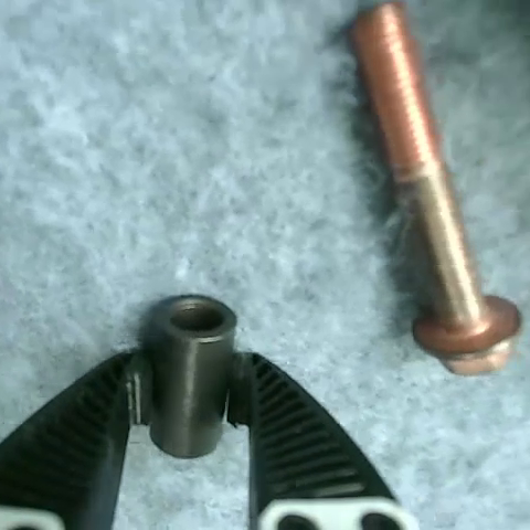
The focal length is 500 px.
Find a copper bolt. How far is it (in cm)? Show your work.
Location: (469, 328)
Edges: (353, 24), (484, 371)
Size in pixels = √((484 - 353)² + (371 - 24)²) = 371 px
True size ≈ 7.1 cm
Distance = focal length × true size / size in pixels = 500 × 7.1 / 371 = 9.6 cm
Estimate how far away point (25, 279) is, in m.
0.112
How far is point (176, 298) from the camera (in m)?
0.113
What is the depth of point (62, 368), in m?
0.123
